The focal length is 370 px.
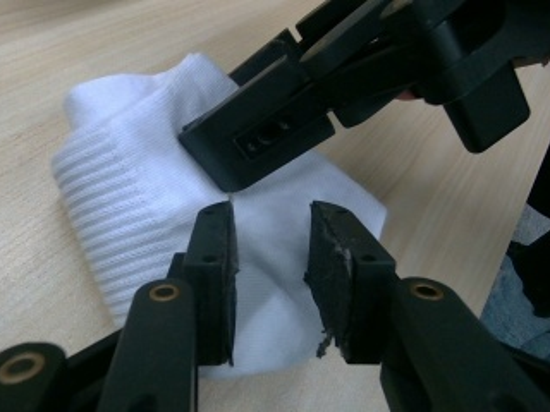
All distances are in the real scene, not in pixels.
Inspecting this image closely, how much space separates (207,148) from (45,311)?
0.234 ft

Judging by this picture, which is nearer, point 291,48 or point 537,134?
point 291,48

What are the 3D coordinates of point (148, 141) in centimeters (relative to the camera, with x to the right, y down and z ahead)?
(-3.8, -1.9, 10.8)

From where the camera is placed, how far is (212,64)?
122 mm

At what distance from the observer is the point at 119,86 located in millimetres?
112

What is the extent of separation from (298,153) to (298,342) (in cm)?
6.3

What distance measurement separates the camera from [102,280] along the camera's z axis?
102 mm

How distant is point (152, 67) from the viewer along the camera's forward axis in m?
0.16

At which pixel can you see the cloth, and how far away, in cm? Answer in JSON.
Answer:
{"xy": [128, 196], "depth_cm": 10.5}

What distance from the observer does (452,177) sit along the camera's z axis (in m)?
0.23

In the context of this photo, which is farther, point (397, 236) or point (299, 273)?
point (397, 236)

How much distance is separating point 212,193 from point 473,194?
18.1 centimetres

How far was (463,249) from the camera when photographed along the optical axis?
20.7cm

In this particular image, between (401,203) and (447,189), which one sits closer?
(401,203)

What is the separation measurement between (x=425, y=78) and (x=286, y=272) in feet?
0.20

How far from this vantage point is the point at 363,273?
7.3 cm

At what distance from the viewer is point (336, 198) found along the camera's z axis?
0.14 meters

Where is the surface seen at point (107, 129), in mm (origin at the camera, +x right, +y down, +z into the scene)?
(-48, -22, 103)
